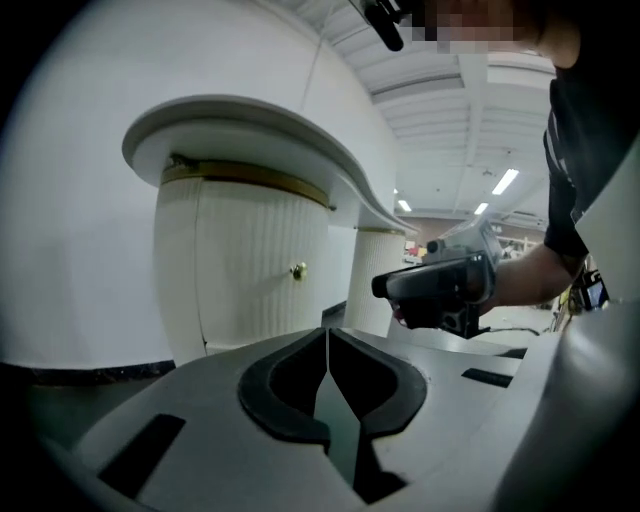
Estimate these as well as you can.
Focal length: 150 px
camera to the spot at pixel column 401, row 238 distance pls
Measure in meters. Reply in plain English.
Answer:
Seen from the camera, the spot at pixel column 401, row 238 lies at a depth of 0.73 metres.
Tell me how far into the scene the spot at pixel column 398, row 123 sits, measured from the camera. Measure in meters. Reply in plain English.
Answer:
The spot at pixel column 398, row 123 lies at roughly 1.74 metres from the camera.
How far do you reckon the spot at pixel column 377, row 251 is from the spot at pixel column 401, row 238 in meters? Reply in plain English.
Answer:
A string stretched from the spot at pixel column 377, row 251 to the spot at pixel column 401, row 238 would measure 0.15 metres.
Report the depth value at the spot at pixel column 336, row 227. Measure in meters. Reply in plain English.
Answer:
The spot at pixel column 336, row 227 appears at a camera distance of 1.14 metres.
